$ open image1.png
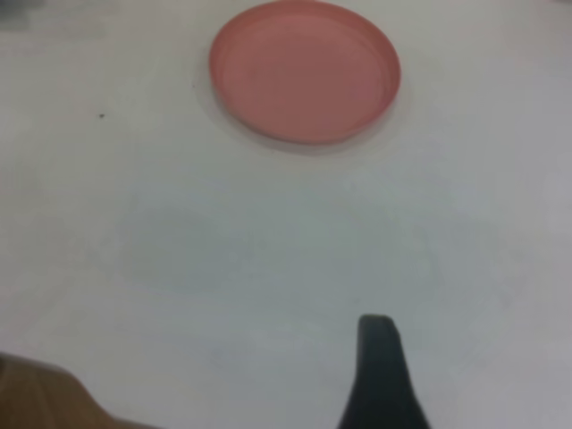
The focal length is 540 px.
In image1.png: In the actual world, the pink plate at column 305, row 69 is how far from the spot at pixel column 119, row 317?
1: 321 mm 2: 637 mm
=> 1: 321 mm
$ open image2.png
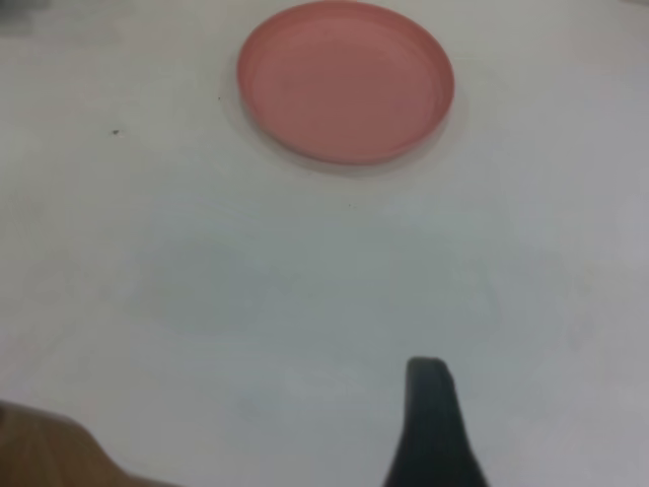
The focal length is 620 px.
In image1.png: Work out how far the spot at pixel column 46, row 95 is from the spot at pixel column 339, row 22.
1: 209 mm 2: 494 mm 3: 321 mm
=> 3: 321 mm
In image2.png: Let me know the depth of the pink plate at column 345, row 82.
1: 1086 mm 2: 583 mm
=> 2: 583 mm
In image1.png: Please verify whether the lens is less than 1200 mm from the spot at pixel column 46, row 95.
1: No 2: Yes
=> 2: Yes
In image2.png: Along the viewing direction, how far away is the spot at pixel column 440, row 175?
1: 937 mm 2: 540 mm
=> 2: 540 mm
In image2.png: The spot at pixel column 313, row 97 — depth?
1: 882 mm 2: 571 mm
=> 2: 571 mm
